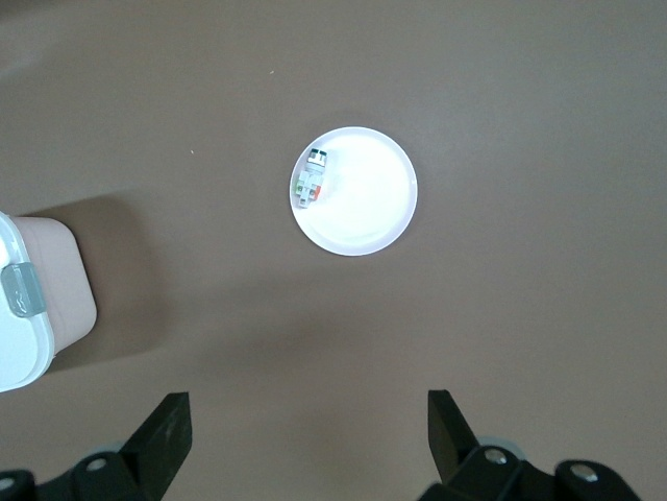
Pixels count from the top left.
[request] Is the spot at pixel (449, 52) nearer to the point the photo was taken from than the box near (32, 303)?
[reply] nope
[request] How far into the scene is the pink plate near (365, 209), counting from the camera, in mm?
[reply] Somewhere near 602 mm.
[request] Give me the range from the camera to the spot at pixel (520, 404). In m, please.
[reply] The camera is 0.625 m from the spot at pixel (520, 404).
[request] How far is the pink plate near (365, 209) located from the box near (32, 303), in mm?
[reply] About 448 mm apart.
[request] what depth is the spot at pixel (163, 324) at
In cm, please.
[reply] It's about 64.7 cm away.
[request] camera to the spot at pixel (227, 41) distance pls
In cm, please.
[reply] 58.4 cm.
